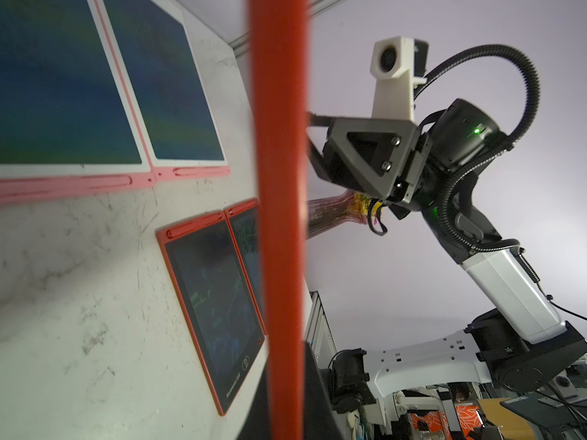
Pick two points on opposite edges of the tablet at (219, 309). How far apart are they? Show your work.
Real size ≈ 22.5 cm
Edges: (189, 221), (243, 380)
Apparent size = √((243 - 189)² + (380 - 221)²) = 168 px
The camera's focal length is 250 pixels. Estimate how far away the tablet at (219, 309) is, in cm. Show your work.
Distance from the camera = focal length · real size / apparent size = 250 · 22.5 / 168 = 33.5 cm
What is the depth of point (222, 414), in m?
0.304
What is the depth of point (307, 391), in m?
0.068
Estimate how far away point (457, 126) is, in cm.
27.4
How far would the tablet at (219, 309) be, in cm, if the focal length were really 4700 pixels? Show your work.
Distance from the camera = focal length · real size / apparent size = 4700 · 22.5 / 168 = 629.5 cm
